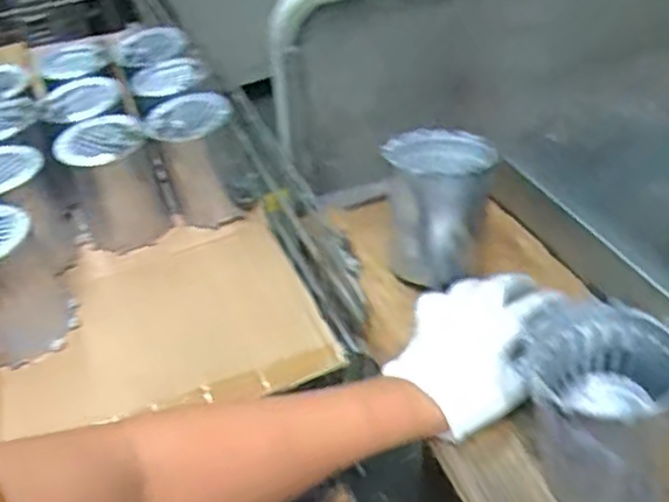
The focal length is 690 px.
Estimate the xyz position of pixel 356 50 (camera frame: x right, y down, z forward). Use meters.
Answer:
(0.021, -0.188, 0.652)

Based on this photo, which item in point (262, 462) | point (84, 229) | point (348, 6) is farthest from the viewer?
point (84, 229)

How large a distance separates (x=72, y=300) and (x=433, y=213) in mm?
356

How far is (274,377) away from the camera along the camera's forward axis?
1.950 ft

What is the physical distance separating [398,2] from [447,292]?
0.271 metres

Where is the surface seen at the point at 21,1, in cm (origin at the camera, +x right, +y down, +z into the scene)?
(-60.6, -48.3, 134.6)

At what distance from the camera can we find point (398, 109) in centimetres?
74.5

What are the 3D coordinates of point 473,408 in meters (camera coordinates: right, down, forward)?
(0.102, 0.115, 0.509)

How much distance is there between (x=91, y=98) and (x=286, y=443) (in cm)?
51.1

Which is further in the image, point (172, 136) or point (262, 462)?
point (172, 136)

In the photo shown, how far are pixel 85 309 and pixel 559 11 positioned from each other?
0.578m

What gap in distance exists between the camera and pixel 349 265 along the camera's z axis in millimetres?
541

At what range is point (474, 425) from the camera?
50.8cm

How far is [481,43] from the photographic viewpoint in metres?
0.729

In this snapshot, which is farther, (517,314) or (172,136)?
(172,136)

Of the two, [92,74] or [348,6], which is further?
[92,74]

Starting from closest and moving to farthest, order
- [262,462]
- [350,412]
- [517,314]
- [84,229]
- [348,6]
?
[262,462], [350,412], [517,314], [348,6], [84,229]

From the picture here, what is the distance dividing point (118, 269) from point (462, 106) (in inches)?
16.30

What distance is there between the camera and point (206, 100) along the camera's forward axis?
739mm

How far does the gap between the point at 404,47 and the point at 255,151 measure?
0.623 feet

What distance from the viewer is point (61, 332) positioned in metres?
0.636

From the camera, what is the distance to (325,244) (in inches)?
22.76

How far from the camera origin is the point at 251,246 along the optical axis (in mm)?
738
